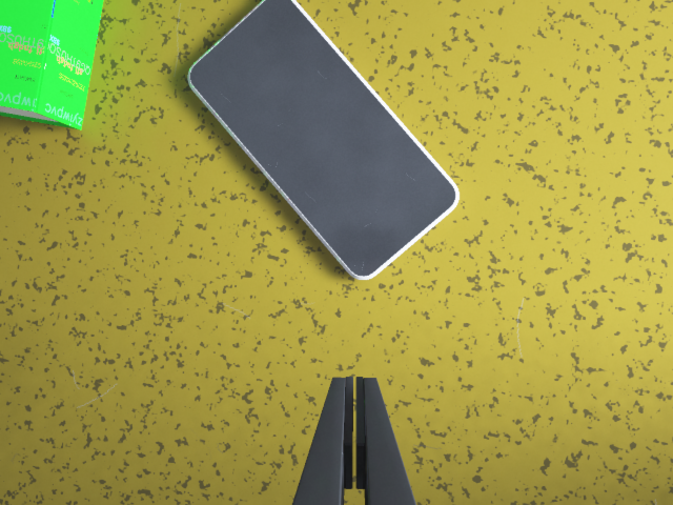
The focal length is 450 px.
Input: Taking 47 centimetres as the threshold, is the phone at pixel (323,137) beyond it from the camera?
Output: No.
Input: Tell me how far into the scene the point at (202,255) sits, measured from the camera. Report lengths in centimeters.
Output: Approximately 25.0 centimetres.
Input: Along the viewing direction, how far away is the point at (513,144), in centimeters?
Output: Approximately 23.7 centimetres.
